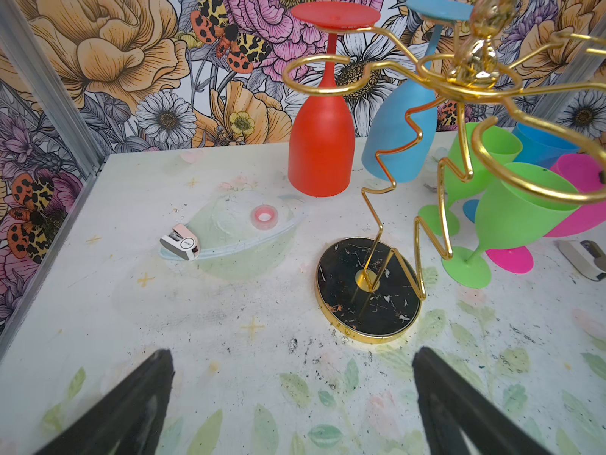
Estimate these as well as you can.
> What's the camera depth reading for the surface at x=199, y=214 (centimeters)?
47.8 cm
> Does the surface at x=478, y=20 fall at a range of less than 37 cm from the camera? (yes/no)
yes
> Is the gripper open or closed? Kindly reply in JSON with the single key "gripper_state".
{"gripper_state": "open"}
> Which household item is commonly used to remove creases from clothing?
A clothes iron
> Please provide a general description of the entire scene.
A gold-coloured wire stand with a round black base stands on a pale table surface decorated with leaves. Several brightly coloured plastic goblets are arranged around and behind it, and a translucent item with a pink ring lies to the left. The wall behind is covered in a bold pattern of flowers and butterflies.
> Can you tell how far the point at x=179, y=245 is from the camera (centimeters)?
39.9 cm
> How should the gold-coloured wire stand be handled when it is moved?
Grasp it firmly by its central part and keep it upright, taking care not to bend the wire arms.
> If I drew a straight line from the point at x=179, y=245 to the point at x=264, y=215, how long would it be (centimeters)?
15.2 cm
